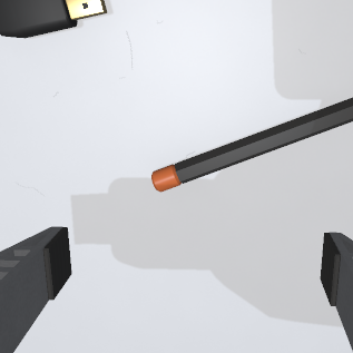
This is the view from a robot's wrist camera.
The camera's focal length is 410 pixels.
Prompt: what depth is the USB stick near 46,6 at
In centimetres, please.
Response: Approximately 14.2 cm

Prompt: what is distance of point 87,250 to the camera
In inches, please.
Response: Approximately 7.1 in

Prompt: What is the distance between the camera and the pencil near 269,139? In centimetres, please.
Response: Approximately 14.7 cm

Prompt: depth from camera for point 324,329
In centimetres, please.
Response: Approximately 17.9 cm

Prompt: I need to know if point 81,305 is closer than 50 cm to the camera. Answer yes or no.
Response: Yes

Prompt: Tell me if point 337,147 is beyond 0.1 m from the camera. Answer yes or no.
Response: Yes

